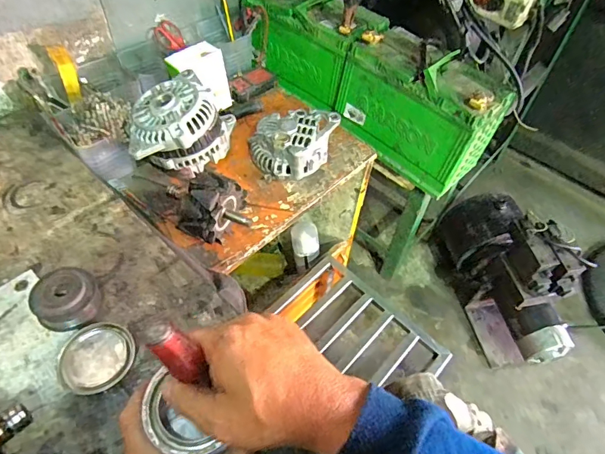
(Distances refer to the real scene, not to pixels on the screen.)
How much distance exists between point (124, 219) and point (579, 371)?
1.114 m

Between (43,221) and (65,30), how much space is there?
373mm

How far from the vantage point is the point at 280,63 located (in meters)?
0.967

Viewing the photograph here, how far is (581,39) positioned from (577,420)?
104.6 cm

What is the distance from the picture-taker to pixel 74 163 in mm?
653

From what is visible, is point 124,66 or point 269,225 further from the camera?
point 124,66

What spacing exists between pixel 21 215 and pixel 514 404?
1.090 metres

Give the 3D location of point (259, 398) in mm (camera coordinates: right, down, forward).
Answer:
(-28, 112, 286)

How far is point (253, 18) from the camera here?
873 mm

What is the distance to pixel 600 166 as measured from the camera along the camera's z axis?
137.8cm

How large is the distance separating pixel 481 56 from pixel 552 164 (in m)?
0.922

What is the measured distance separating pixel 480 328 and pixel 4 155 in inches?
43.78

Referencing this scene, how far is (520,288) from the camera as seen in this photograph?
3.148ft

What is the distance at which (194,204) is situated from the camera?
23.72 inches

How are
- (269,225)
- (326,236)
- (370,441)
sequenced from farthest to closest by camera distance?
(326,236) > (269,225) > (370,441)

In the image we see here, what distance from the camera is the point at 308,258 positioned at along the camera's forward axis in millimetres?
1061

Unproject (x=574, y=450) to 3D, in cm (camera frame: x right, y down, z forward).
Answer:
(61.9, 50.2, 96.5)

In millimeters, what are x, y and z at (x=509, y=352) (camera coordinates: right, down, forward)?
(529, 318, 1079)

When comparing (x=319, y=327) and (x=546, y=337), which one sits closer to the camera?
(x=546, y=337)

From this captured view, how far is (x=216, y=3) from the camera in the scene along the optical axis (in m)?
0.911

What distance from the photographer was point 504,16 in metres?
0.690

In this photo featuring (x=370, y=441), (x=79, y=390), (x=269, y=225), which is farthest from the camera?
(x=269, y=225)

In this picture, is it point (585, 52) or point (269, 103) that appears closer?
point (269, 103)
